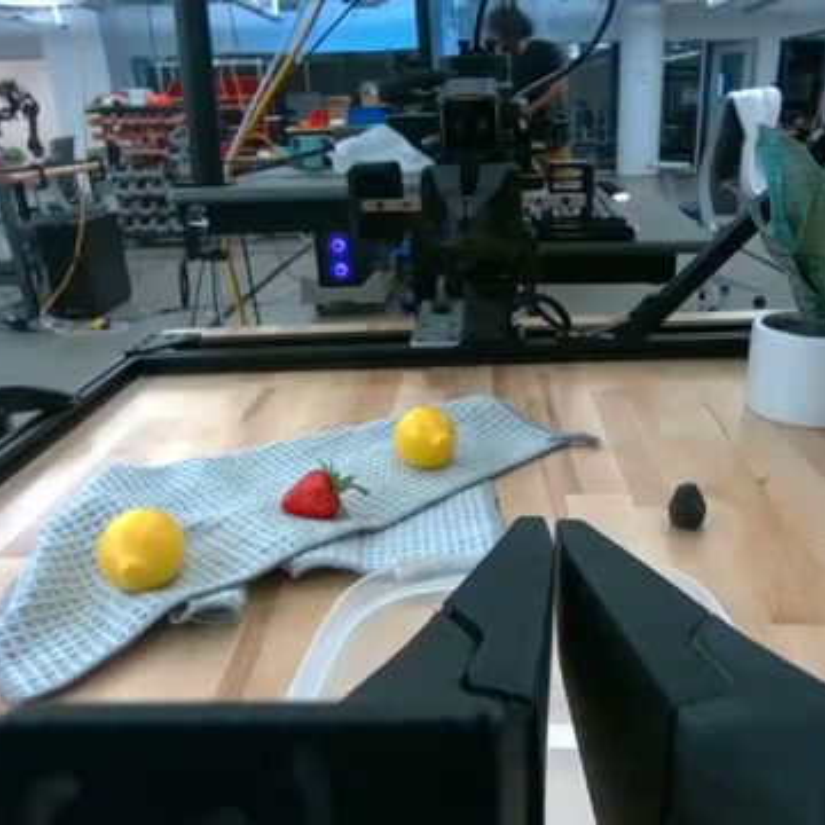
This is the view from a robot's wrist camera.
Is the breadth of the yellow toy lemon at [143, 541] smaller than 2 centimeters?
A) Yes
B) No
B)
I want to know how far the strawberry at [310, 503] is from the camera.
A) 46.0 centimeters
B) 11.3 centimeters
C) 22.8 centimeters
A)
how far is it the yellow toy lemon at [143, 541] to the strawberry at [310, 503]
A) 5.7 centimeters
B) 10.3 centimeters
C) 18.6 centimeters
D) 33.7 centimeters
B)
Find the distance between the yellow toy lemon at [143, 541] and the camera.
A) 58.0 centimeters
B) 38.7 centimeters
B)
